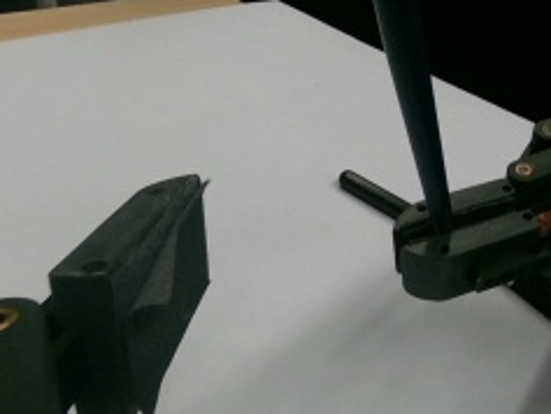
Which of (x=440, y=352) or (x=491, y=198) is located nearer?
(x=491, y=198)

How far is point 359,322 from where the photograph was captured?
0.239 metres

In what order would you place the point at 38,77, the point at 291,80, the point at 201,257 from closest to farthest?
the point at 201,257 < the point at 38,77 < the point at 291,80

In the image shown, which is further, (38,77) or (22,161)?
(38,77)

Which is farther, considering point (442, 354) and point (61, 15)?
point (61, 15)

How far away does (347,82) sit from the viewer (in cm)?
44.3

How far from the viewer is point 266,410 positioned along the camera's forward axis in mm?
200

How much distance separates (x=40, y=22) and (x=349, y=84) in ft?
0.931

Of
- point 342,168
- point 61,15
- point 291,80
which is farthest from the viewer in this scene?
point 61,15

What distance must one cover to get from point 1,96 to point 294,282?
231 millimetres

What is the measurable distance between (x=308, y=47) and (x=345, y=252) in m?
0.285

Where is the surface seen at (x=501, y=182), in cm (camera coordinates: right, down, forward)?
(7.1, -0.8, 15.2)

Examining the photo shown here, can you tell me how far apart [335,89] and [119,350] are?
38.6cm

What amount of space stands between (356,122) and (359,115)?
0.013 metres

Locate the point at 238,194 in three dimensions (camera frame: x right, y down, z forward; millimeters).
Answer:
(-21, -8, 299)

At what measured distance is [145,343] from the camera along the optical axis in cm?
7.4

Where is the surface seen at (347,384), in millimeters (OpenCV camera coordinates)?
(31, 74, 213)

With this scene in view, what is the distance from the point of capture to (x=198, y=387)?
0.670ft

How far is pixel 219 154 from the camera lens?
1.072 ft

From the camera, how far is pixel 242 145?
0.340 m

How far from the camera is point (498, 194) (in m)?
0.146

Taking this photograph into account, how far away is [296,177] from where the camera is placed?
31.9 cm

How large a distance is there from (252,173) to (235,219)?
4.5 cm
